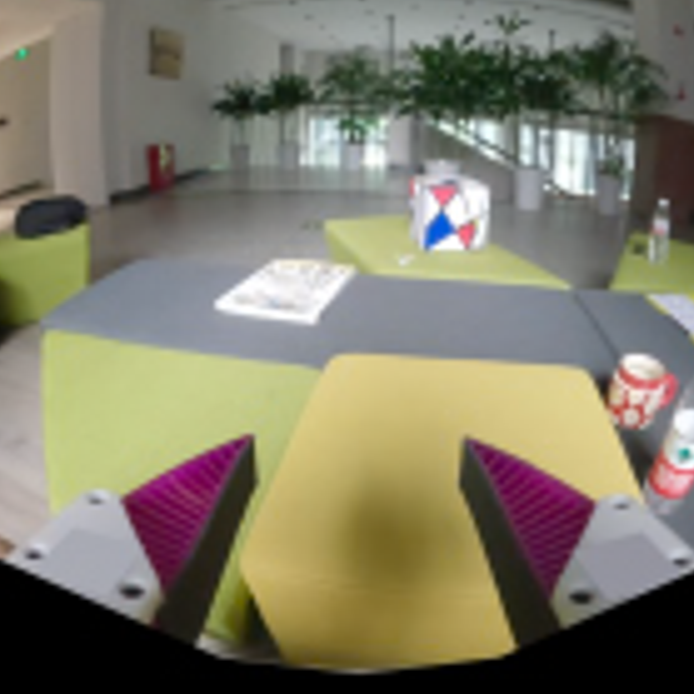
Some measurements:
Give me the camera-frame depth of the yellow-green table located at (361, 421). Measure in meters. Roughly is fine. 0.58
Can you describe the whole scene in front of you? My open gripper is above a yellow surface, with a grey surface beyond it holding a flat white printed item, and a red-and-white mug and a bottle off to the right. Farther back, a white box-like item with red and blue shapes sits on a green surface, and another bottle stands to the right. Tall potted plants line the far side of the large indoor space in front of bright windows.
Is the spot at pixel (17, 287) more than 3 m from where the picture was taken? No.
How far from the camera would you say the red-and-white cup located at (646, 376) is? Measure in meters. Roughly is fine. 0.54
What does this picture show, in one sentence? My two gripper fingers, with purple ribbed inner parts, are open over a yellow surface in a bright lobby-like space with green and grey furniture.
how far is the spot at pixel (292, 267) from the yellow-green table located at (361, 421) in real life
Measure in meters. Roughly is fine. 0.70
